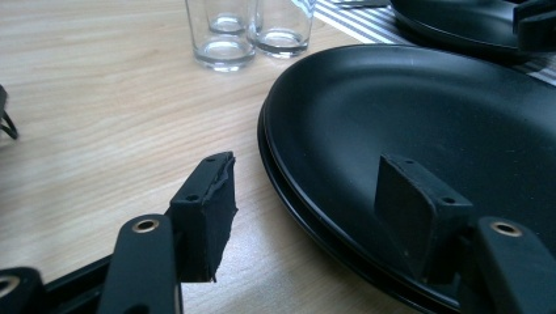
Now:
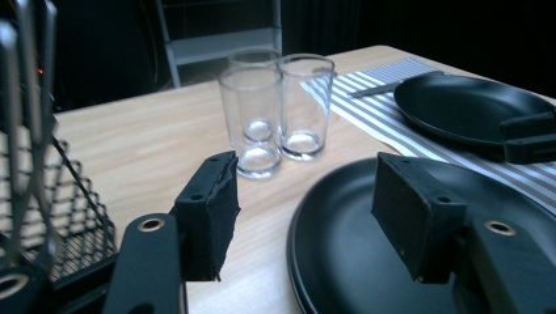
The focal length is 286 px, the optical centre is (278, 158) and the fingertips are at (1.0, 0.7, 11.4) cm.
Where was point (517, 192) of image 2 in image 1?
[542, 83]
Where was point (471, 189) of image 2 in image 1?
[485, 81]
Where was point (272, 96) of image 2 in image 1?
out of view
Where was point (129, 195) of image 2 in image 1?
[45, 79]
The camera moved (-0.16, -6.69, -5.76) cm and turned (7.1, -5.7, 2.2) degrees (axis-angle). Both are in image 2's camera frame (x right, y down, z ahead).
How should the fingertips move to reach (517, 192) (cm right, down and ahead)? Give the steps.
Match in image 1: (542, 83)
Lens distortion: small
With the camera's turn undone = (542, 83) rotated by (-7.1, 5.7, -2.2) degrees = (589, 103)
Parallax in y = 103 - 192 = -89 px
Pixels from centre = 103 - 158 = -55 px
Depth = (focal length * move down - pixels from centre * move ahead) / parallax = (286 * (-6.69) - (-55) * (-5.76)) / (-89) = (-1913.34 - 316.8) / (-89) = -2230.14 / (-89) = 25.1 cm
Right of the camera: about 21.2 cm
Down from the camera: about 3.1 cm
From the fingertips = (right, down, depth) - fingertips = (21.2, 3.1, 25.1) - (1.0, 0.7, 11.4) = (20.2, 2.4, 13.7) cm
Between the fingers? no
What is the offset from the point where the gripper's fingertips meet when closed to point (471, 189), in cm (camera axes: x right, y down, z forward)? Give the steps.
Match in image 1: (485, 81)
Lens distortion: small
With the camera's turn undone = (485, 81) rotated by (-7.1, 5.7, -2.2) degrees = (522, 105)
Parallax in y = 105 - 189 = -84 px
Pixels from centre = 105 - 158 = -53 px
Depth = (focal length * move down - pixels from centre * move ahead) / parallax = (286 * (-6.69) - (-53) * (-5.76)) / (-84) = (-1913.34 - 305.28) / (-84) = -2218.62 / (-84) = 26.4 cm
Right of the camera: about 18.0 cm
Down from the camera: about 2.9 cm
From the fingertips = (right, down, depth) - fingertips = (18.0, 2.9, 26.4) - (1.0, 0.7, 11.4) = (17.0, 2.2, 15.0) cm
Between the fingers? no
